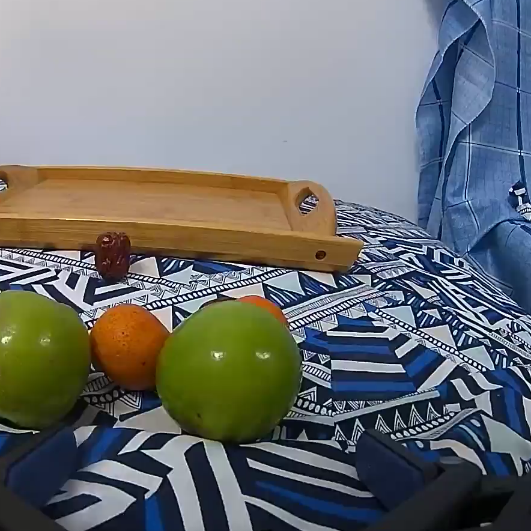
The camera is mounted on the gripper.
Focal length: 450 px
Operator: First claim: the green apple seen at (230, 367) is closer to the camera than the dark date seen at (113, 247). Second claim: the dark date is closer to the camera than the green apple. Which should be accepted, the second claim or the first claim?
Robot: the first claim
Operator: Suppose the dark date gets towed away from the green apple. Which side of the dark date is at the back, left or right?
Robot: right
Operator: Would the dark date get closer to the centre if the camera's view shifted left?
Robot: yes
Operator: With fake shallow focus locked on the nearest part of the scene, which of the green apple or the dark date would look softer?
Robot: the dark date
